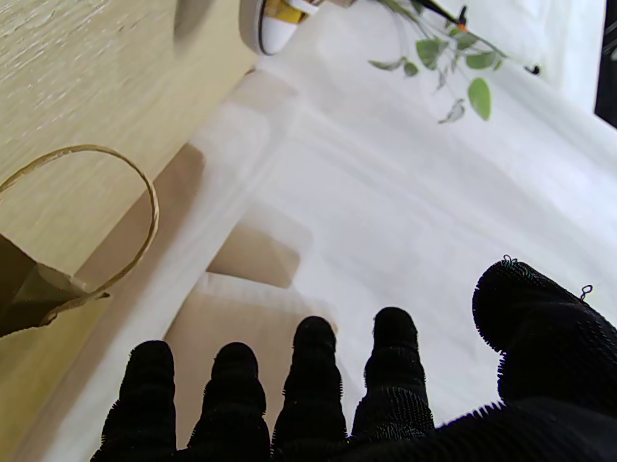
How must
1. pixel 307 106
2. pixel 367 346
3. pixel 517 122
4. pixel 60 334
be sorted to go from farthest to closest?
pixel 517 122
pixel 307 106
pixel 367 346
pixel 60 334

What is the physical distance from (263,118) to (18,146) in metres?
0.478

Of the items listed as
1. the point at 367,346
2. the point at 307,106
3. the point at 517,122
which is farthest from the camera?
the point at 517,122

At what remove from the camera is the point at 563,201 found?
86.0 cm

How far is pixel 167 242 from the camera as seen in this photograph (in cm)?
53.7

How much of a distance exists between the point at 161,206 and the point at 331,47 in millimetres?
543

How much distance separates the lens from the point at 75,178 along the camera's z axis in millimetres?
343

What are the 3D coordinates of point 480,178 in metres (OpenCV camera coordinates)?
(0.398, -0.123, 0.806)

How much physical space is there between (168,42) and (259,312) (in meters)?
0.377

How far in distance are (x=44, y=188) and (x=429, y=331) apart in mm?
604

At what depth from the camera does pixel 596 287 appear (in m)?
0.791

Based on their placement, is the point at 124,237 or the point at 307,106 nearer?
the point at 124,237

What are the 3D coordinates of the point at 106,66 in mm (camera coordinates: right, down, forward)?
(-164, -134, 287)

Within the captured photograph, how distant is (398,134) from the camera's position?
0.777 metres

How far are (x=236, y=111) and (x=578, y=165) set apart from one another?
2.952 ft

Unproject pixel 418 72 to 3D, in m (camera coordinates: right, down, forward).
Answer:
(0.271, -0.393, 0.865)

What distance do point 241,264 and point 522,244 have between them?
0.619m

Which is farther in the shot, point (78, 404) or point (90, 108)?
point (78, 404)

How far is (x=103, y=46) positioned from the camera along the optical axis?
0.269 meters

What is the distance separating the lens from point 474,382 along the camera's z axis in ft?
2.091

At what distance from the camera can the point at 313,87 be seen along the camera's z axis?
754 mm

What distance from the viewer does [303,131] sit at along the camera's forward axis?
0.704 meters

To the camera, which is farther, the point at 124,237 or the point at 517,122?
the point at 517,122
